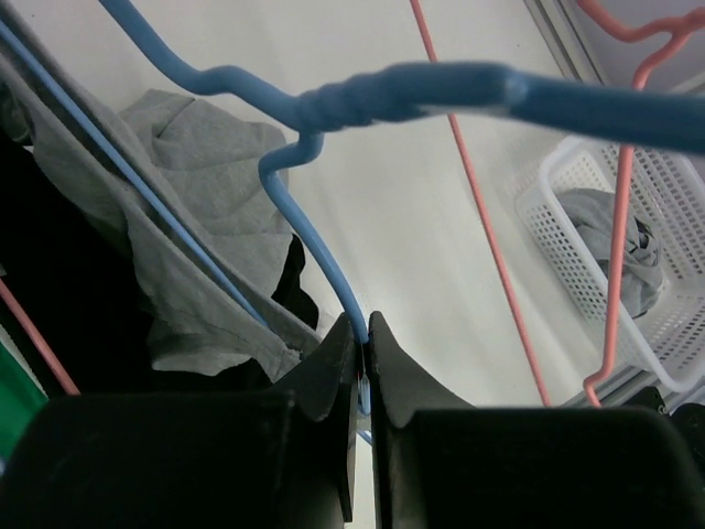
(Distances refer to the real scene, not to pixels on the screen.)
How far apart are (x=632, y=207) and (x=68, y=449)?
32.45 inches

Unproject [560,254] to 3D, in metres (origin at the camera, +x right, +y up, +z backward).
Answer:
(0.279, 0.015, -0.592)

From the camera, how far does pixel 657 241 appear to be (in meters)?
0.604

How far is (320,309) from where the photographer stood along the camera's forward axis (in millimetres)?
506

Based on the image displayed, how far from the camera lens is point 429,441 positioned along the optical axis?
0.104ft

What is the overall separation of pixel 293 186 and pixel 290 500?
0.503m

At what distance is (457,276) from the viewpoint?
22.78 inches

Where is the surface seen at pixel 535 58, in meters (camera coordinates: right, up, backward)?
(0.292, 0.339, -0.701)

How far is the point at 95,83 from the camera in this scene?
46.7 centimetres

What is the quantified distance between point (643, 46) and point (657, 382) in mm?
532

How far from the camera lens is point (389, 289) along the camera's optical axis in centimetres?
54.2

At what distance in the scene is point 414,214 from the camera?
57.3cm

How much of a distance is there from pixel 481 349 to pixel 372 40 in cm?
45.2

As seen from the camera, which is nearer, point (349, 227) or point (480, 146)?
point (349, 227)

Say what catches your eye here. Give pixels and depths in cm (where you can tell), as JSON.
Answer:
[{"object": "white basket", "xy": [575, 262], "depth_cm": 56.9}, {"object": "blue hanger", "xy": [327, 270]}]

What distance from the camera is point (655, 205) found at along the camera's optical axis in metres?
0.670

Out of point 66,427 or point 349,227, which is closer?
point 66,427

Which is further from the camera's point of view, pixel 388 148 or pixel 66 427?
pixel 388 148
